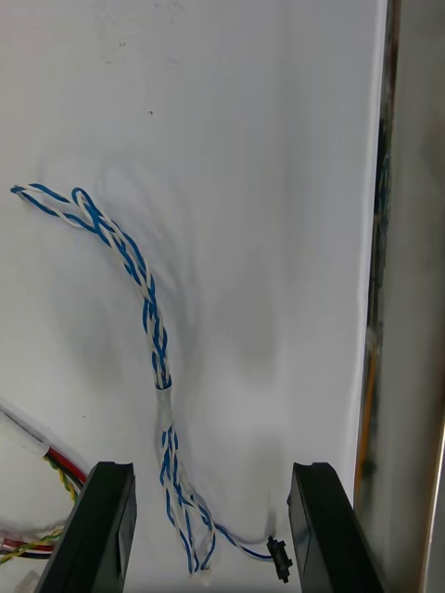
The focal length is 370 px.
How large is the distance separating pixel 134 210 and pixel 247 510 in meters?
0.124

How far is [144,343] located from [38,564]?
4.60 inches

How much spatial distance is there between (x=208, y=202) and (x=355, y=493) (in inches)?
4.99

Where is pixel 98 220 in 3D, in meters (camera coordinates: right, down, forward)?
(-0.034, -0.022, 0.107)

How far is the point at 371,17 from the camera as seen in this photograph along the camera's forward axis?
0.092 meters

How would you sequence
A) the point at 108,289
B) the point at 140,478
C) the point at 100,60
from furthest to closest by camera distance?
1. the point at 140,478
2. the point at 108,289
3. the point at 100,60

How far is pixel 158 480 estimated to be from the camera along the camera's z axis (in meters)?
0.140

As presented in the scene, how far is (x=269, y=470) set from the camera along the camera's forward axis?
0.140 meters

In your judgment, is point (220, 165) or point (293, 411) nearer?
point (220, 165)

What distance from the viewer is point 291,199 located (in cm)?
10.7

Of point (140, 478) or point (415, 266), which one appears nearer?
point (415, 266)

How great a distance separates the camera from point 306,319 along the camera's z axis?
0.120m

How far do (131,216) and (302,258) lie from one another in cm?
5.3

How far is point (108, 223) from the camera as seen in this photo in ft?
0.353

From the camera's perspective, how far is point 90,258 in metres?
0.111

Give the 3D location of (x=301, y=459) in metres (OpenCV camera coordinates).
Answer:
(0.033, 0.062, 0.138)

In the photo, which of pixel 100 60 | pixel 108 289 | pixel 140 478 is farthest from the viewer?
pixel 140 478

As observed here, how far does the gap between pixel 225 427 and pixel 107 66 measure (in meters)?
0.119

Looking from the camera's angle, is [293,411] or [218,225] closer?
[218,225]

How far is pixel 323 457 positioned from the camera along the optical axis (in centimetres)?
13.8

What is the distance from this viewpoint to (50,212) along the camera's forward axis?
0.348ft

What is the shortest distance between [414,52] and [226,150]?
0.051 meters

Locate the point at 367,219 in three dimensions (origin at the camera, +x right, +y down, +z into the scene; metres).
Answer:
(0.046, -0.023, 0.109)
